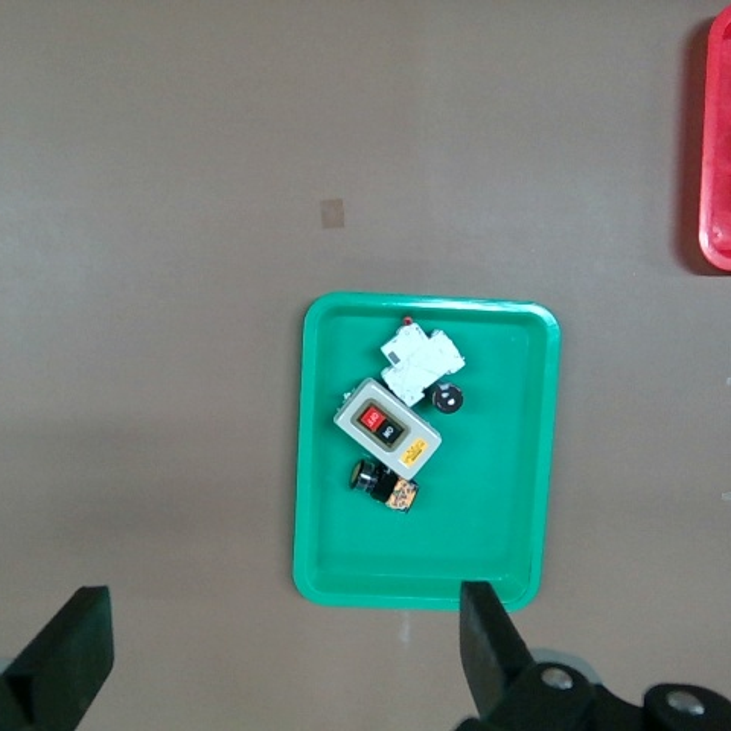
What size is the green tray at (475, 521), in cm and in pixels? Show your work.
Real size ≈ 32.9 cm
Opposite edges: (416, 608), (434, 297)
Size in the image = √((434 - 416)² + (608 - 297)²) = 312 px
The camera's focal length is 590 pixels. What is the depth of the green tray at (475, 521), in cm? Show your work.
Depth = focal length × real size / size in the image = 590 × 32.9 / 312 = 62.2 cm
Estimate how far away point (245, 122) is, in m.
0.61
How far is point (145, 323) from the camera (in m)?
0.63
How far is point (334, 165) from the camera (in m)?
0.61
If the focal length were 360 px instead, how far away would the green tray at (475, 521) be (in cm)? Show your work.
Depth = focal length × real size / size in the image = 360 × 32.9 / 312 = 38.0 cm
